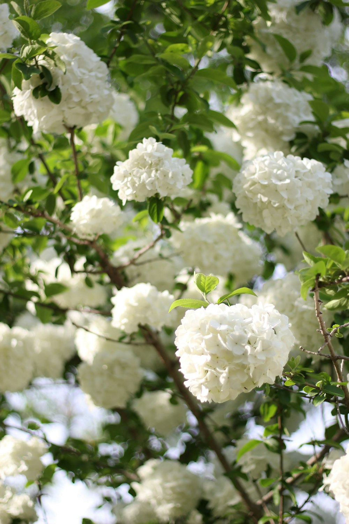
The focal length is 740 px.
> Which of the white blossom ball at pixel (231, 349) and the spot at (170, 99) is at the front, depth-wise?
The white blossom ball at pixel (231, 349).
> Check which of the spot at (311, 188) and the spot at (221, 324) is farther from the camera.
The spot at (311, 188).
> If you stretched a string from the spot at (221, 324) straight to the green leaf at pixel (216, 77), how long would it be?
About 17.6 in.
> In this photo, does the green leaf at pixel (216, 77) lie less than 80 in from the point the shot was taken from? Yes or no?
Yes.
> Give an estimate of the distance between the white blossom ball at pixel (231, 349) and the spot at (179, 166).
About 11.2 in.
